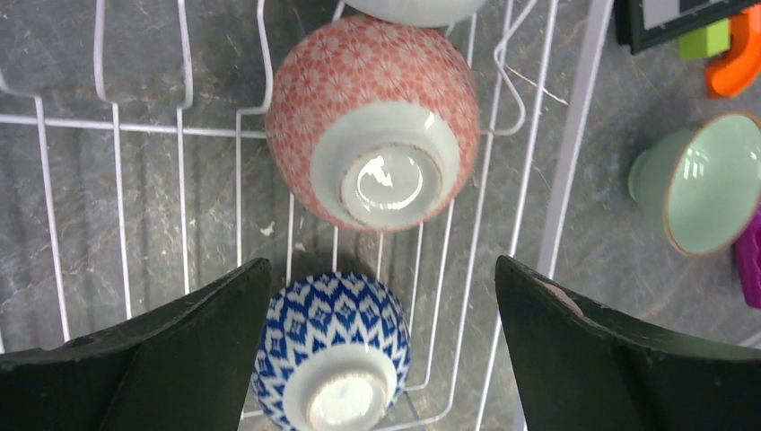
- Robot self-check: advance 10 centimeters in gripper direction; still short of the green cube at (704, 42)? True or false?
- True
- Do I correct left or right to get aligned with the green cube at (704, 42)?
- Right, as far as I can tell.
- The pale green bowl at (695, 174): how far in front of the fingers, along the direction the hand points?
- 16.3 centimeters in the pointing direction.
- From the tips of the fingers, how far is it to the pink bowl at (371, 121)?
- About 5.8 centimeters.
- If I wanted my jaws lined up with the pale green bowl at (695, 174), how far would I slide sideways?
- 27.7 centimeters to the right, more or less.
